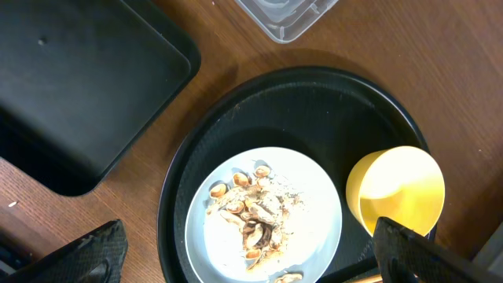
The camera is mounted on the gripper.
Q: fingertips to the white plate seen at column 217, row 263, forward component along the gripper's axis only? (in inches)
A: 5.3
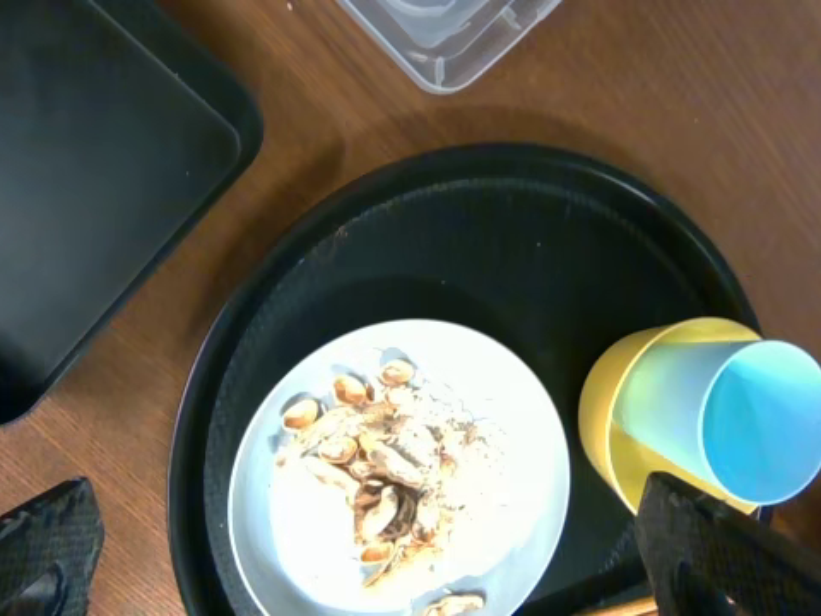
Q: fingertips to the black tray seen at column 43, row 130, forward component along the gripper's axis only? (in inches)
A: 7.8
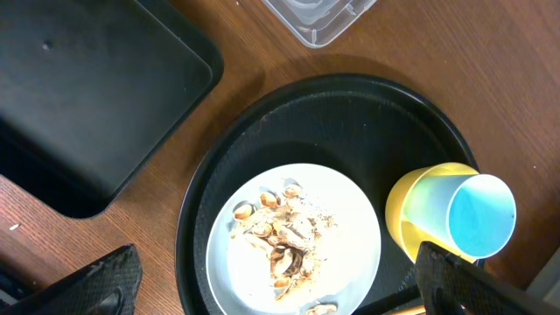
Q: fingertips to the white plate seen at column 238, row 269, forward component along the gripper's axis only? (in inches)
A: 5.6
